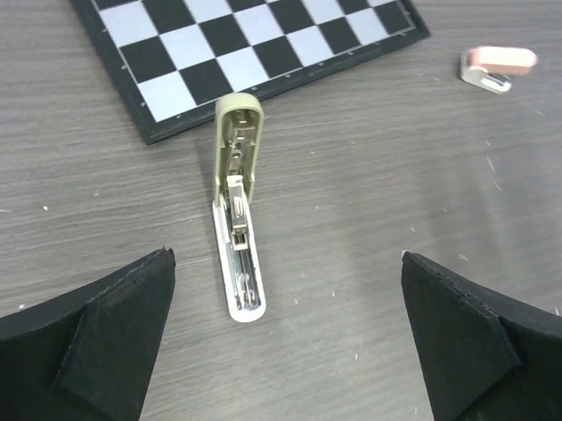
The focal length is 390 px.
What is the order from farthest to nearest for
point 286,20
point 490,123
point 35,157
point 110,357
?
point 490,123 > point 286,20 > point 35,157 > point 110,357

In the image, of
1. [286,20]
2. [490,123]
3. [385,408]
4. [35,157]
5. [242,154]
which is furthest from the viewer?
[490,123]

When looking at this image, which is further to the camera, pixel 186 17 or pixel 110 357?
pixel 186 17

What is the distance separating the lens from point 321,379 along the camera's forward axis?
1.033 ft

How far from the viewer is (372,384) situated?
32.4cm

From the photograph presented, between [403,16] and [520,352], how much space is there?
1.352 ft

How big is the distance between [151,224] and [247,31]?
0.630 feet

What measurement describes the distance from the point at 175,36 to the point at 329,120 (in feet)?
0.51

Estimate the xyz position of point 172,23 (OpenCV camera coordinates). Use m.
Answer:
(-0.093, -0.161, 0.333)

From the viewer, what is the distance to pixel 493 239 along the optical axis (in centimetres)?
38.9

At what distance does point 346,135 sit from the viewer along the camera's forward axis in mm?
374

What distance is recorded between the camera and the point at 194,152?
0.33 meters

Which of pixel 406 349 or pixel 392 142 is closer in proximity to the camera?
pixel 406 349

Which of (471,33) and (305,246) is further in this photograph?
(471,33)

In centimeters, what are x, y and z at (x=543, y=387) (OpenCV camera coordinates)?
(4.5, 3.1, 6.4)

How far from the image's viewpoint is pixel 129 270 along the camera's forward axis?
121 mm

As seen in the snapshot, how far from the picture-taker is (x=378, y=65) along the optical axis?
1.322ft

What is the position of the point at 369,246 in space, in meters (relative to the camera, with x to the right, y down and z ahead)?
(0.082, 0.033, 0.353)

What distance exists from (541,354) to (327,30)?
0.37 m

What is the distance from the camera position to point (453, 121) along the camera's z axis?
411 millimetres

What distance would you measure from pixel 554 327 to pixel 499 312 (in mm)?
12

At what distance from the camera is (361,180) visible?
0.37 metres

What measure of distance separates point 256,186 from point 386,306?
0.16 metres
